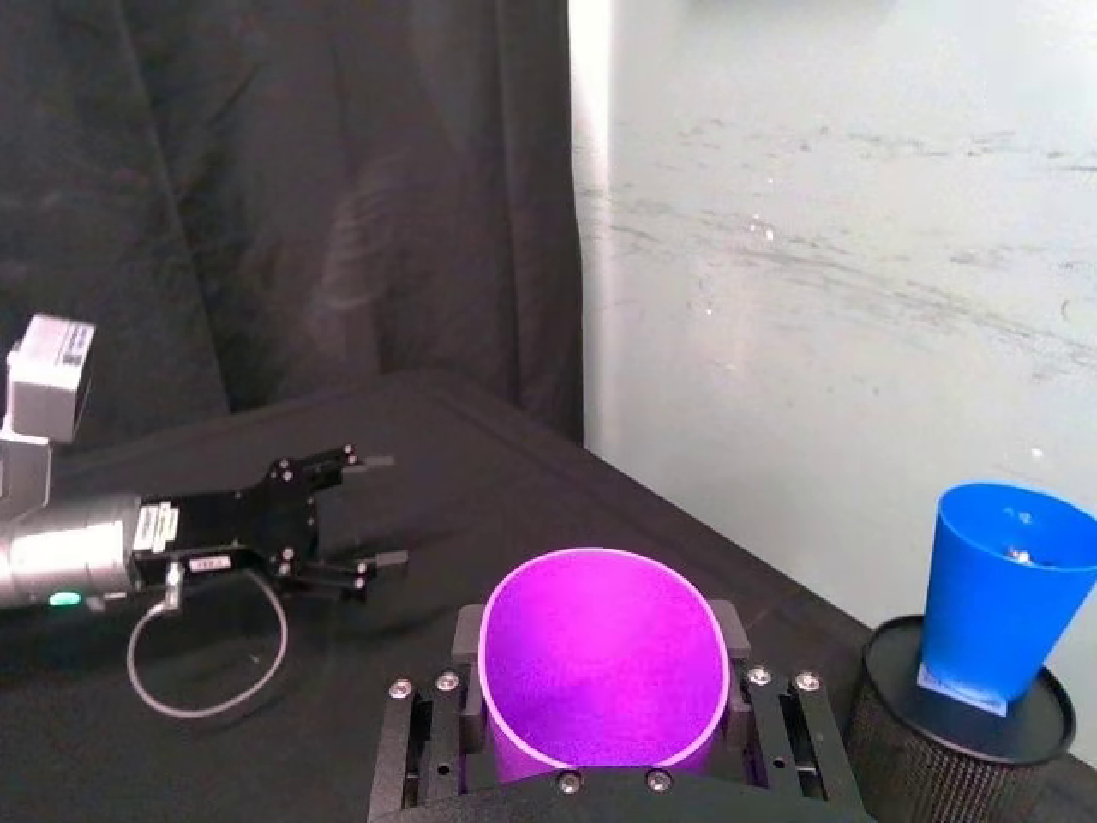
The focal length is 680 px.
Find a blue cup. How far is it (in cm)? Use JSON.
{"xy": [1007, 587], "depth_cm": 26.4}
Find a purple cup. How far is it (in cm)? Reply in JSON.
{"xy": [604, 652], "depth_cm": 16.8}
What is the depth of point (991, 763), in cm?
26.9
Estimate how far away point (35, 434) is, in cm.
29.4
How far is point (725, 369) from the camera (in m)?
0.884
